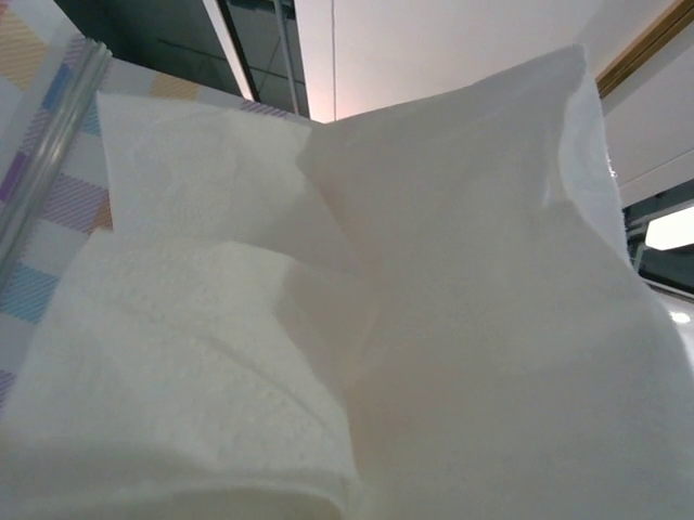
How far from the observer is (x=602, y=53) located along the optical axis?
168.4 cm

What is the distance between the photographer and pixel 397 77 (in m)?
2.189

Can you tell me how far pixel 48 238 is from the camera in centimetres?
74.9

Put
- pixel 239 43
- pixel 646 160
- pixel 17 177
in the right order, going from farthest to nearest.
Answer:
pixel 239 43 > pixel 646 160 > pixel 17 177

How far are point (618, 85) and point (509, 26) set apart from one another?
1.721 feet

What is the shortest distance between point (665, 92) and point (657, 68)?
0.424 feet

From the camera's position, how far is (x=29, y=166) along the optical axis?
729 mm

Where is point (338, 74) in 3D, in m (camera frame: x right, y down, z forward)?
(-0.011, -1.026, 2.323)

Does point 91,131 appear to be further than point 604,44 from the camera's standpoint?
No

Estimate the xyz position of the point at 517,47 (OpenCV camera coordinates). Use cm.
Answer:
(75.1, -91.0, 179.0)

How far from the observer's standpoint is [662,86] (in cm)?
171.1

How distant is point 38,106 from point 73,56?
0.361 ft

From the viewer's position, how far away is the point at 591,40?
1651 millimetres

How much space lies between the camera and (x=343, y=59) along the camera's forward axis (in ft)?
7.233

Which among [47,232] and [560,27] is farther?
[560,27]

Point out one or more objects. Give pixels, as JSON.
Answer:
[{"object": "napkin", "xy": [434, 325]}]

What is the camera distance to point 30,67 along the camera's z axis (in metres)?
0.676

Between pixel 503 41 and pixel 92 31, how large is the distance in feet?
9.251
